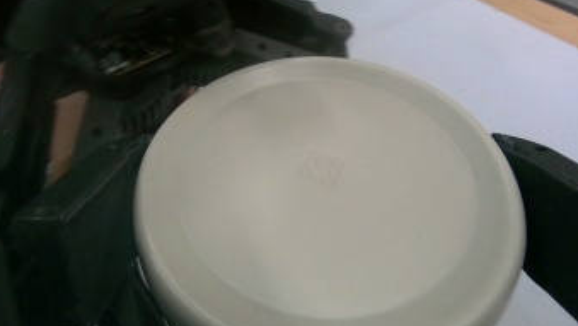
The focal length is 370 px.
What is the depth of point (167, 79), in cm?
11.9
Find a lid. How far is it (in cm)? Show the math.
Pixel: (329, 214)
Edge pixels: (137, 196), (519, 196)
Span in the image = 519 - 137 = 382 px
Actual span ≈ 7.7 cm
Depth = focal length × actual span / span in the image = 370 × 7.7 / 382 = 7.5 cm
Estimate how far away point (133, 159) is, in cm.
8.1
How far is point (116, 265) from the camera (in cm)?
7.4
